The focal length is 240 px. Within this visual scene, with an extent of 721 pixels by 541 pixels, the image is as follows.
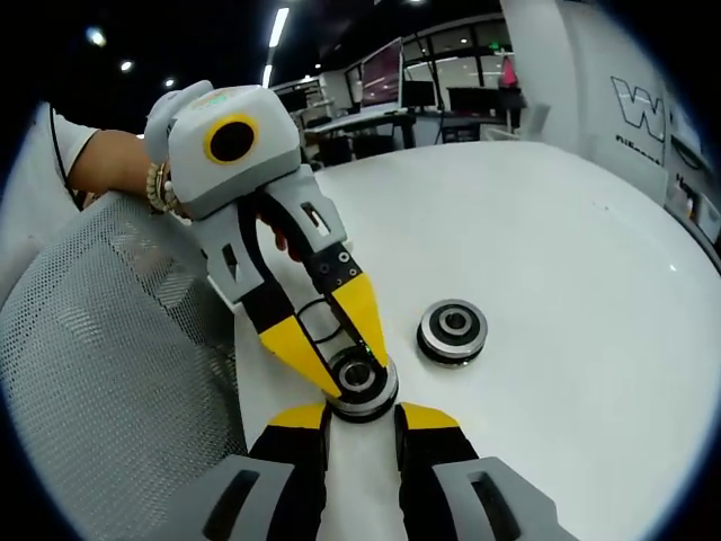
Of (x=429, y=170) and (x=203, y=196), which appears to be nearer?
(x=203, y=196)

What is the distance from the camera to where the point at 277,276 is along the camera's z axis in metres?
0.23

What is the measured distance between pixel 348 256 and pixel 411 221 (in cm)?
16.3

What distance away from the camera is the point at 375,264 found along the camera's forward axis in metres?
0.21

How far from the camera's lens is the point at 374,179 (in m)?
0.39

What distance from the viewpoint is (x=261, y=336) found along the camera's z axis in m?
0.10

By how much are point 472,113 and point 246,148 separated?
267.2cm

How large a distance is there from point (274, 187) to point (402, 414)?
14.0 cm

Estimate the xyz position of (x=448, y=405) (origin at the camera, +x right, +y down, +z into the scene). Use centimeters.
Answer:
(4.7, 6.5, 11.4)

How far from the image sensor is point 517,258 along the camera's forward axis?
0.19 metres

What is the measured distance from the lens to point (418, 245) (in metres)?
0.23

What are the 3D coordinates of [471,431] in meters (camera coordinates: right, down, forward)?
(0.057, 0.077, 0.100)

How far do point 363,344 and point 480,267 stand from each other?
13.0 cm

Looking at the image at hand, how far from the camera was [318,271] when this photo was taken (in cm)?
11.8

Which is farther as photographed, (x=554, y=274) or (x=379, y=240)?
(x=379, y=240)

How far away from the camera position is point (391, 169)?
1.393 ft

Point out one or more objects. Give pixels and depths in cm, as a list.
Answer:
- wheel (363, 383): 11.7 cm

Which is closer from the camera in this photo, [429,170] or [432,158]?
[429,170]
